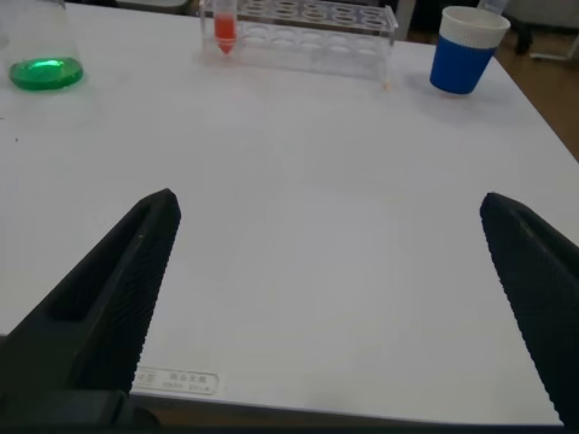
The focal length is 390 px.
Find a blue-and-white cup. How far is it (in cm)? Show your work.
Position in the image: (474, 28)
Edge pixels: (438, 45), (492, 56)
Size in the image = √((492 − 438)² + (56 − 45)²) = 55 px
Actual size ≈ 6.3 cm
Distance from the camera = focal length × actual size / size in the image = 390 × 6.3 / 55 = 44.7 cm
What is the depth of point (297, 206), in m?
0.324
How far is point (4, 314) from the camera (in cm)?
23.0
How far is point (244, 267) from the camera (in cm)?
27.4
